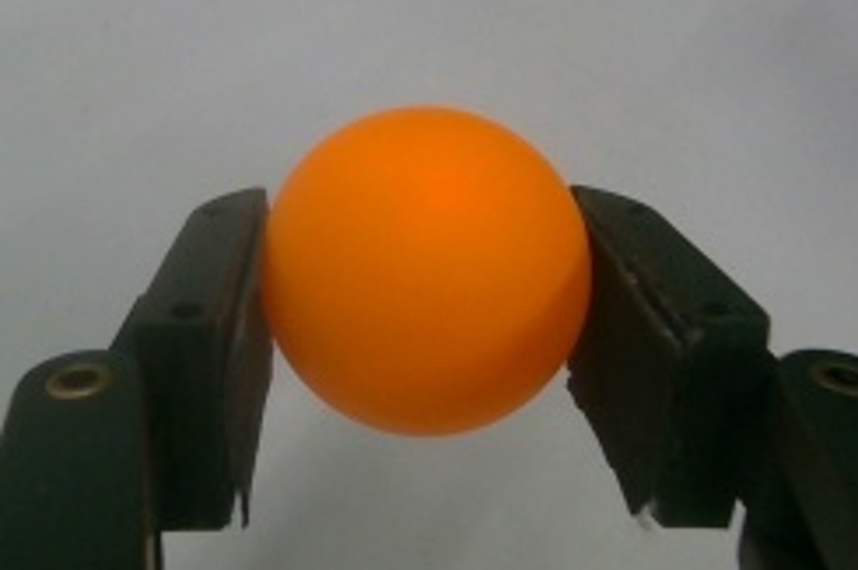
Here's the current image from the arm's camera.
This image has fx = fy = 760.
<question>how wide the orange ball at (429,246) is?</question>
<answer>3.3 cm</answer>
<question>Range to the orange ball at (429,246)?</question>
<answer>7.0 cm</answer>
